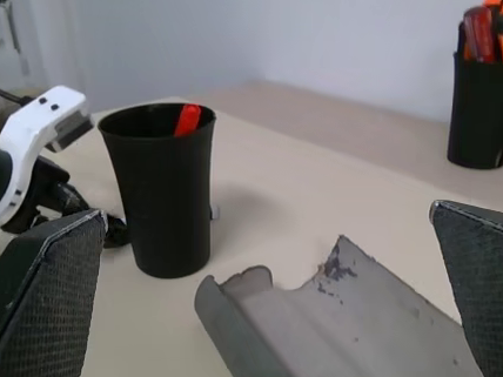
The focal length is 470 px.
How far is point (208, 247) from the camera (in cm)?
34.1
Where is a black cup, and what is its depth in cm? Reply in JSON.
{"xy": [173, 208], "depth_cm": 30.3}
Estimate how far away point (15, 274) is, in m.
0.068
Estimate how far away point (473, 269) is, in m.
0.085
